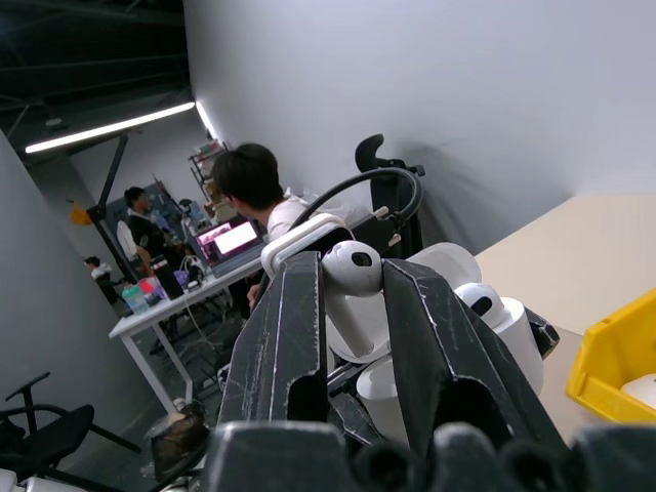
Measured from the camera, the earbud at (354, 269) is 0.102 m away.
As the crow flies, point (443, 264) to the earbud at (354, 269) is 0.065 m.
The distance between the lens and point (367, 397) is 0.137 m.
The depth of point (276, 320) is 0.067 m.
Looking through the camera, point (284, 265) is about 0.089 m away.
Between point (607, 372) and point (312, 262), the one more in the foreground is point (312, 262).
